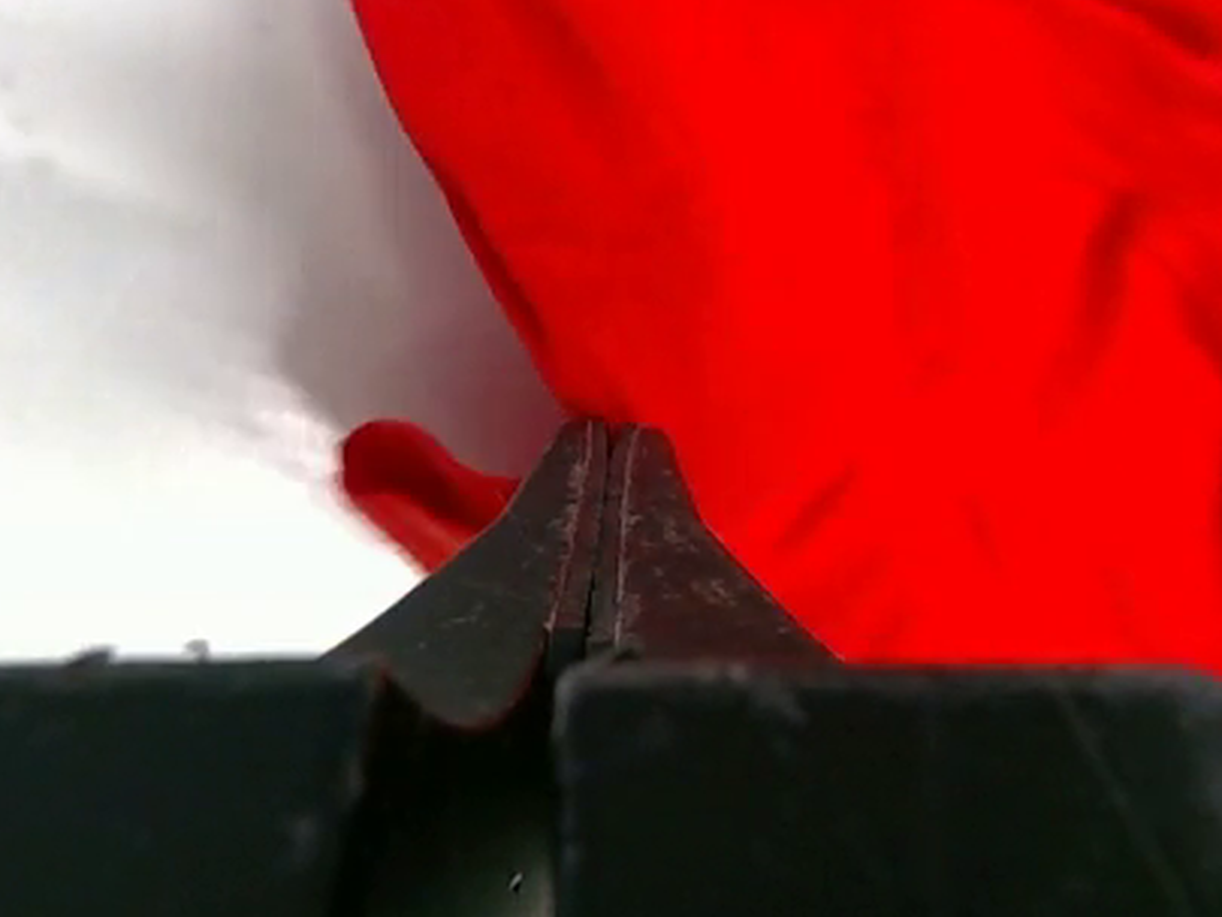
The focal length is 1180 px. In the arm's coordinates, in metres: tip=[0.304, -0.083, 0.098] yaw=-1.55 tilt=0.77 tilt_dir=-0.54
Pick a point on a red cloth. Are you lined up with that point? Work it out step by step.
Red cloth: pixel (1084, 227)
Going straight down, the gripper lands at: (442, 315)
Offset right in the image: about 0.143 m
Offset up in the image: about 0.005 m
Image right, in the arm's axes = (cos(yaw), sin(yaw)) = (cos(-1.55), sin(-1.55)) = (0.021, -1.000)
Image up, in the arm's axes = (-sin(yaw), cos(yaw)) = (1.000, 0.021)
Move = offset right * image right + offset up * image up = 0.143 * (0.021, -1.000) + 0.005 * (1.000, 0.021) = (0.008, -0.143) m
New position = tip + move = (0.304, -0.083) + (0.008, -0.143) = (0.312, -0.226) m
Length of the move = sqrt(0.008^2 + (-0.143)^2) = 0.143 m
Lined up (within 0.02 m)? 0.143 >= 0.02, so no
